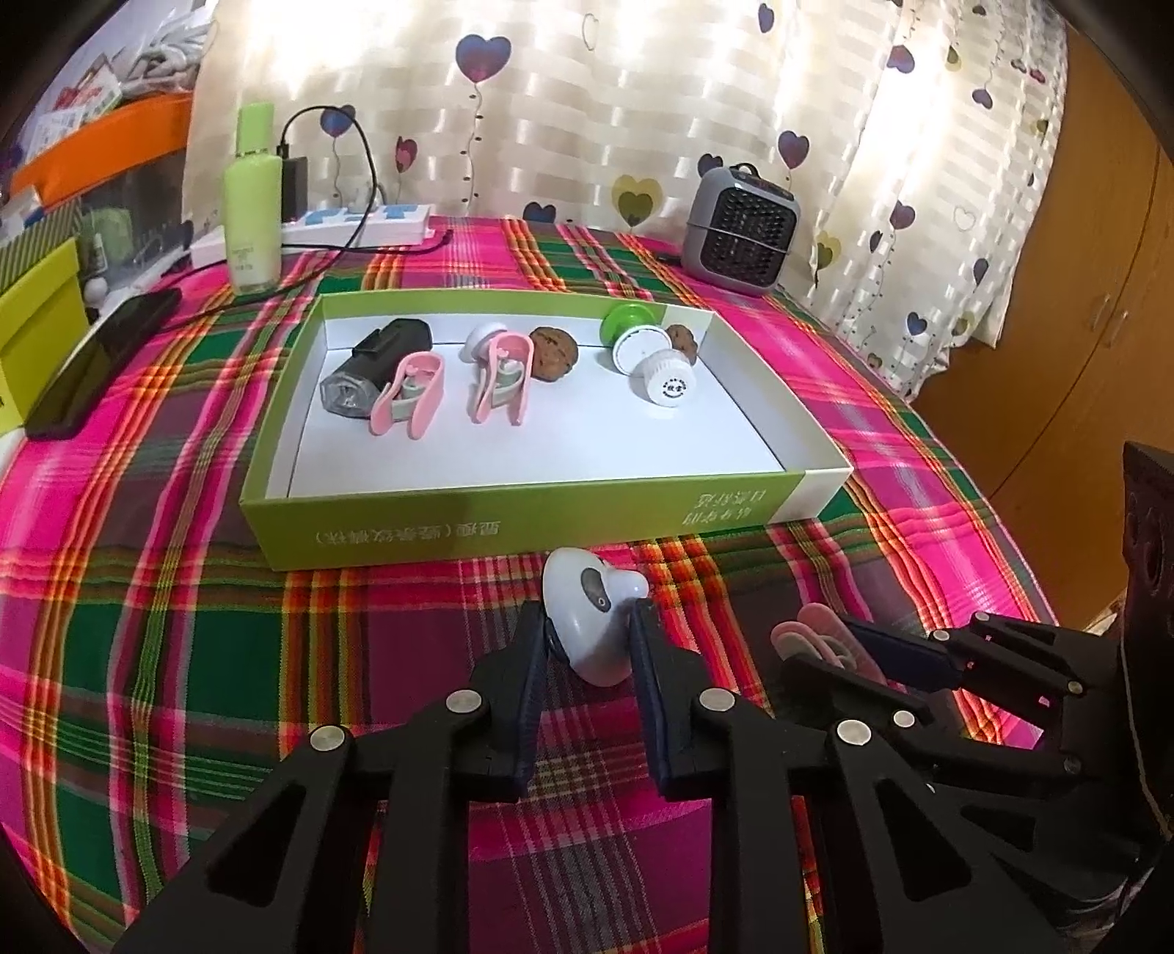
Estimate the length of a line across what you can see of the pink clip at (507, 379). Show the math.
Actual size ≈ 2.1 cm
Opposite edges: (482, 375), (528, 383)
Size in pixels = √((528 - 482)² + (383 - 375)²) = 47 px
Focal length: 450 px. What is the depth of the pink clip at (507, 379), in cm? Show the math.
Depth = focal length × actual size / size in pixels = 450 × 2.1 / 47 = 20.1 cm
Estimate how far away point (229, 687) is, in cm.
9.8
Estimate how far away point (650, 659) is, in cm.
9.2
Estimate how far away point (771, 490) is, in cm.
17.2
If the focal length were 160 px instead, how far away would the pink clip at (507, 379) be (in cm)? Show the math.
Depth = focal length × actual size / size in pixels = 160 × 2.1 / 47 = 7.1 cm
